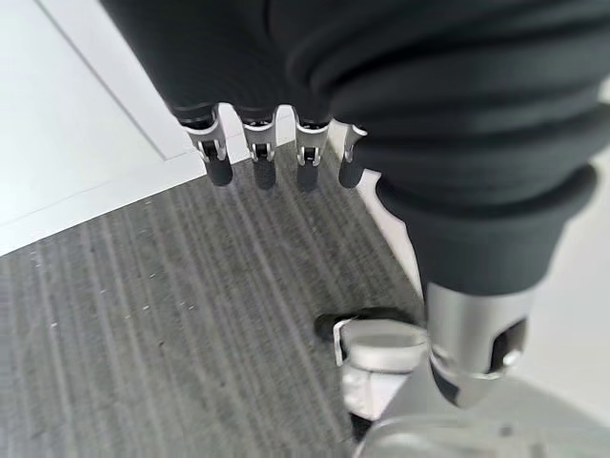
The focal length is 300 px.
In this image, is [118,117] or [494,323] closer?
[494,323]

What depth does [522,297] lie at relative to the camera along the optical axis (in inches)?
2.71

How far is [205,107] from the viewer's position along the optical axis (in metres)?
0.106

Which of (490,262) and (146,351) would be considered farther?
(146,351)

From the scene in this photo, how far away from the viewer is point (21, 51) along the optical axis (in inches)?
14.52

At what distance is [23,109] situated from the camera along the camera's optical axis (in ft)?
1.418

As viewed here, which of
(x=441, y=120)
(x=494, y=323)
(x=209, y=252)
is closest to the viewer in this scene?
(x=441, y=120)

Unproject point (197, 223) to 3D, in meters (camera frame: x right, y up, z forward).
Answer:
(-0.255, 0.049, 0.670)

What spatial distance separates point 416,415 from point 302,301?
0.451 metres

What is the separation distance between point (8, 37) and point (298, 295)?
22.13 inches

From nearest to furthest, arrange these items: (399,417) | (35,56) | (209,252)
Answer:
(399,417)
(35,56)
(209,252)

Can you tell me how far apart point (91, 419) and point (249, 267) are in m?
0.412

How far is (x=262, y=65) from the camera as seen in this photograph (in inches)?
2.75

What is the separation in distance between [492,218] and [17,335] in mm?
876

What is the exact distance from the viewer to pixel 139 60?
73 millimetres

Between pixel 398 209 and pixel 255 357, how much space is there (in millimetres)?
587

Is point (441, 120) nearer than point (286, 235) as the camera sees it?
Yes

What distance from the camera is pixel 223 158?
0.519ft

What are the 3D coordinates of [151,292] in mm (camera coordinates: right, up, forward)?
(-338, -100, 631)

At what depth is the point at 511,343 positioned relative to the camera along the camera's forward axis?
0.077 metres

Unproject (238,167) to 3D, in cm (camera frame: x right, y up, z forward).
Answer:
(-17.1, 18.5, 70.7)

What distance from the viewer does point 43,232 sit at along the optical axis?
664 millimetres

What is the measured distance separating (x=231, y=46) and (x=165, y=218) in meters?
0.688
